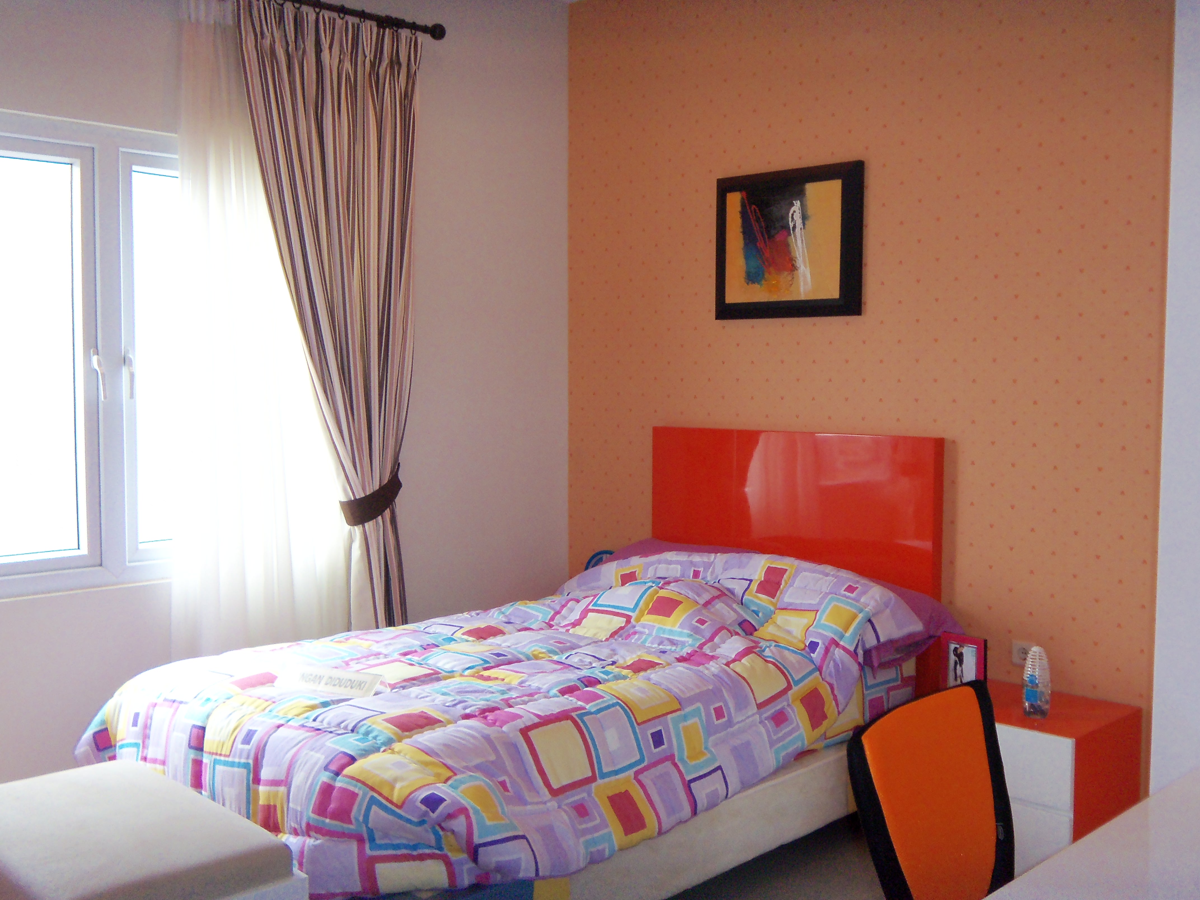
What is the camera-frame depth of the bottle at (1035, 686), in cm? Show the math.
Edge pixels: (1037, 645), (1037, 718)
Physical size parallel to the image plane: about 21.3 cm
Apparent size = 718 - 645 = 73 px
Focal length: about 1210 px
Depth = focal length * physical size / apparent size = 1210 * 21.3 / 73 = 353.1 cm
